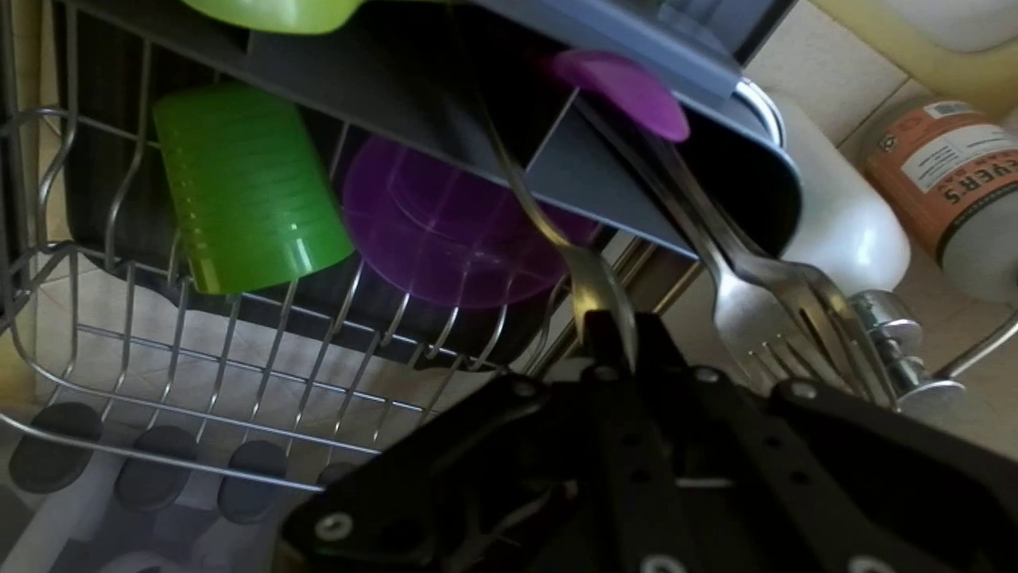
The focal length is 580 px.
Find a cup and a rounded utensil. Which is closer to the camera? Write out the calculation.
Cup: pixel (247, 188), depth: about 25.0 cm
Rounded utensil: pixel (627, 92), depth: about 14.4 cm
Depths: 14.4 < 25.0
Closer to the camera: rounded utensil
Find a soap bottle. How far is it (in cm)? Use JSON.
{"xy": [946, 192], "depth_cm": 30.0}
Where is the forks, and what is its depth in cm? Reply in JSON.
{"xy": [748, 310], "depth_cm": 22.6}
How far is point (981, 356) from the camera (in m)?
0.21
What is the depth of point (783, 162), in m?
0.20
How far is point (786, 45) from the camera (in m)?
0.33
